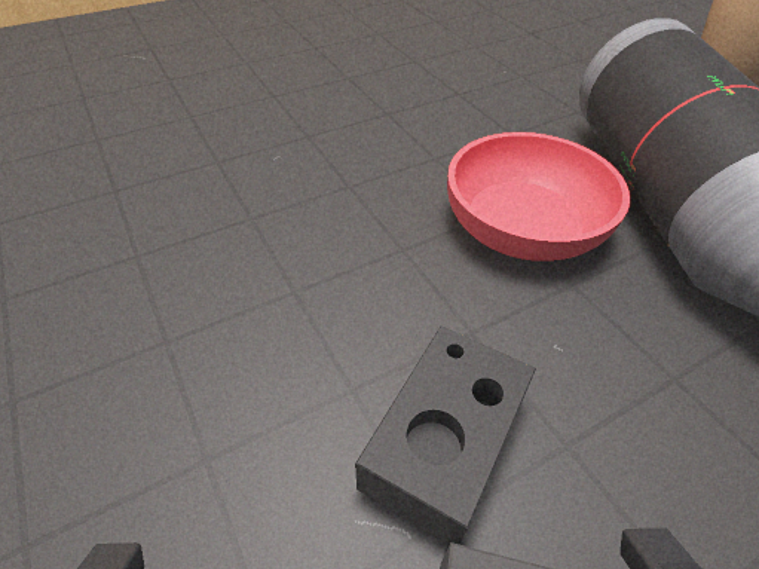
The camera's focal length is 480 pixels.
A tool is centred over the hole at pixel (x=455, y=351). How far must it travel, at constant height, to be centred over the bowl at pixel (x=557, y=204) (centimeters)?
11.2 centimetres
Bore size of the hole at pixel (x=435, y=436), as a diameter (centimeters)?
1.9 centimetres
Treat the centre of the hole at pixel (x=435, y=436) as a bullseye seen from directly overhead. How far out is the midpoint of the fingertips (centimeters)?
4.3 centimetres
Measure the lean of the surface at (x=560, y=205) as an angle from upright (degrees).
89 degrees
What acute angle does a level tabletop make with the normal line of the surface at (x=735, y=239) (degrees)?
17 degrees
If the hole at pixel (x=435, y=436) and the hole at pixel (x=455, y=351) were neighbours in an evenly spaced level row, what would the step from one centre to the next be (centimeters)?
3.5 centimetres
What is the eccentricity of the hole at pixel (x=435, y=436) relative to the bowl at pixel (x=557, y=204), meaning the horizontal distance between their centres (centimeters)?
14.6 centimetres
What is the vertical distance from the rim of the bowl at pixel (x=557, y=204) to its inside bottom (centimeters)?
2.3 centimetres
